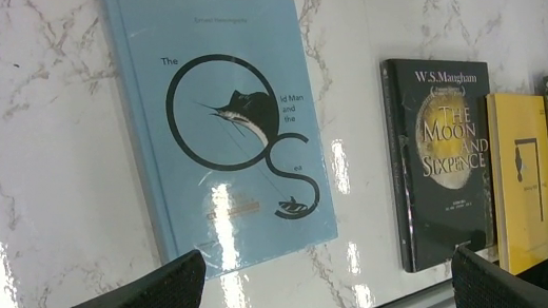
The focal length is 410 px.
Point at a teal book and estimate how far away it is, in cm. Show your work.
Location: (224, 130)
Opposite edges: (132, 140), (312, 102)
Span in the image = sqrt((312 - 132)**2 + (140 - 102)**2) = 184 px
Physical span ~ 14.8 cm
Depth = focal length * physical span / span in the image = 410 * 14.8 / 184 = 33.0 cm
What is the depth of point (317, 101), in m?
0.38
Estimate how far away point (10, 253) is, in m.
0.26
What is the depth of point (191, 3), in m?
0.31
